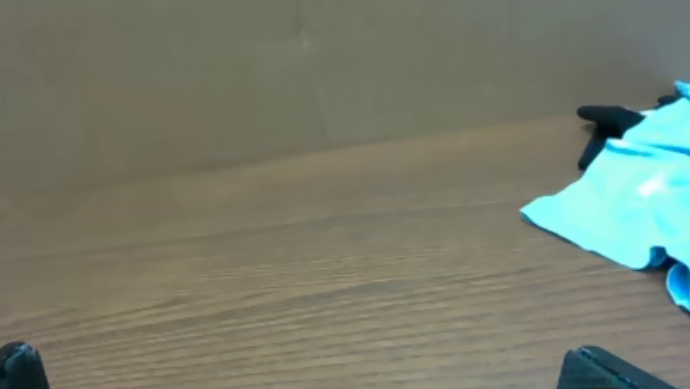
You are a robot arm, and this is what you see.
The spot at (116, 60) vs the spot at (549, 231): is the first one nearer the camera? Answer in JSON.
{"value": false}
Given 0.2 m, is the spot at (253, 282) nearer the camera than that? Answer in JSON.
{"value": false}
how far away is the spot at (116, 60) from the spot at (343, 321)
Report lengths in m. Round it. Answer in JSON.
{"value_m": 0.41}
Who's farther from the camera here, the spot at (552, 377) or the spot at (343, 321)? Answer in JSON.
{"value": "spot at (343, 321)"}
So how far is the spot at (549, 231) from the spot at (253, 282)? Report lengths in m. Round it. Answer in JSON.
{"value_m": 0.23}
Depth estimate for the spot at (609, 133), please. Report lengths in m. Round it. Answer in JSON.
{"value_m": 0.51}
